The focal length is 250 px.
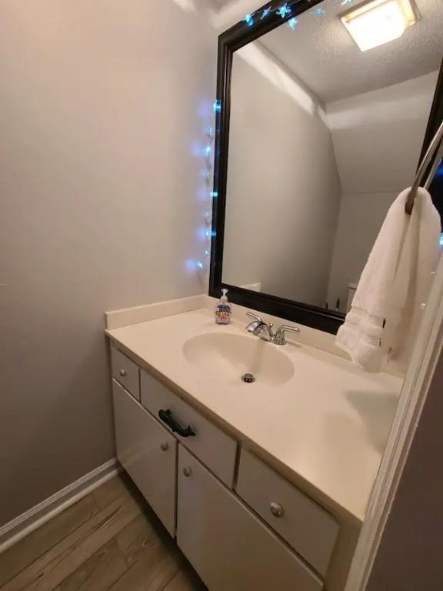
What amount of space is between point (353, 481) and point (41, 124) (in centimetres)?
123

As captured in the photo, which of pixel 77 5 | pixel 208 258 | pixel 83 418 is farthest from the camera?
pixel 208 258

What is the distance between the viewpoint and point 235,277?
1.28 meters

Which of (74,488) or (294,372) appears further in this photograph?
(74,488)

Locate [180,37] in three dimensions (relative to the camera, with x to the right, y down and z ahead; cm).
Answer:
(-17, -105, 101)

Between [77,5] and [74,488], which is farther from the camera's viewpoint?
[74,488]

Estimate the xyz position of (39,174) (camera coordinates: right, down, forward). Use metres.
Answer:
(-0.58, -0.39, 0.79)

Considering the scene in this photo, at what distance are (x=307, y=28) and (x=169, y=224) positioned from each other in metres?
0.88

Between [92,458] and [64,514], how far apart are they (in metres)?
0.22

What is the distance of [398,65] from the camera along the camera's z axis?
74cm

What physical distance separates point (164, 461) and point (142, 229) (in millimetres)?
899

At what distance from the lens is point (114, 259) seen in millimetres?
1016

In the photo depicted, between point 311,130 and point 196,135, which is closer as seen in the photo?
point 311,130

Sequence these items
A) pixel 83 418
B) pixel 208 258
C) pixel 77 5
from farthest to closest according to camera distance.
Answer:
pixel 208 258
pixel 83 418
pixel 77 5

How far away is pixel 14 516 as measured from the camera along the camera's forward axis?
3.16 ft

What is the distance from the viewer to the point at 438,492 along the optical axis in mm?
240

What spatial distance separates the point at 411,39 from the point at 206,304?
1224 mm

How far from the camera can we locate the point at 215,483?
2.20ft

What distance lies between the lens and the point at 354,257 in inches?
34.8

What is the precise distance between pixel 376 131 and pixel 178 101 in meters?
0.79

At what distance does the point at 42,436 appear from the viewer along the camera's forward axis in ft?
3.19

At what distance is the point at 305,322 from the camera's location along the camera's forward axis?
1004mm

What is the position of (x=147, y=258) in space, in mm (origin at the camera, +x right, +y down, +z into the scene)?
(-334, -168, 1112)
